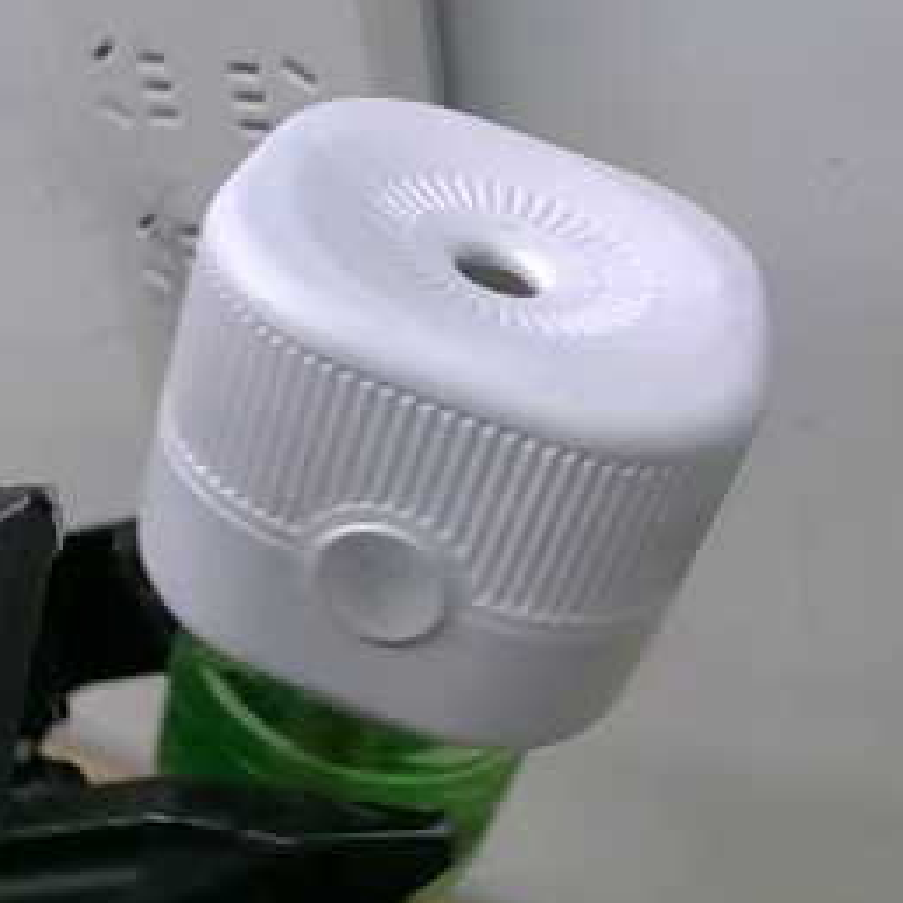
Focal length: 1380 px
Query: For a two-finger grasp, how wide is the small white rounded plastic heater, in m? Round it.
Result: Probably around 0.05 m.
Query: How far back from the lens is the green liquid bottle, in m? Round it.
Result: Somewhere near 0.14 m.
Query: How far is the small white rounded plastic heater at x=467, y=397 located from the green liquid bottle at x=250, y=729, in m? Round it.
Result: They're about 0.05 m apart.
